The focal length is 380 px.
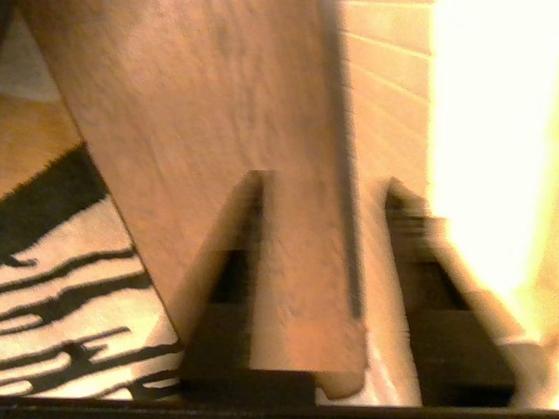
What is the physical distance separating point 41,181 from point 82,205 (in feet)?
0.21

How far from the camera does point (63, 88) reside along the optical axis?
1.634 ft

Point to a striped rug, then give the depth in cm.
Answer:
[33, 291], 60.6 cm

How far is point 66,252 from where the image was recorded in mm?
596

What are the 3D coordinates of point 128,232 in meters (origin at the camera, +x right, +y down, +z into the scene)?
(-0.242, 0.037, 0.610)

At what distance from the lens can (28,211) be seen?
1.802 ft

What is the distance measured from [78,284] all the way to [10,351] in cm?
16.8

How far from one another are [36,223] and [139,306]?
22.6 cm

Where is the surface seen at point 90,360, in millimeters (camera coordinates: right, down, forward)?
(-350, 280, 699)

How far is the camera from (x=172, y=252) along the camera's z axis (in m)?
0.64

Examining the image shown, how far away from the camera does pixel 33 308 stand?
61.8 centimetres

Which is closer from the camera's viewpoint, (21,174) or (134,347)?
(21,174)

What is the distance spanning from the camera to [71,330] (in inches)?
26.03

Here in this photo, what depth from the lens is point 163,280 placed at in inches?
26.06

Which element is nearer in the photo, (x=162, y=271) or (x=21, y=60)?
(x=21, y=60)

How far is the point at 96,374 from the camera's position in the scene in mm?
719

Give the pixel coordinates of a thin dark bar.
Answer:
(353, 245)
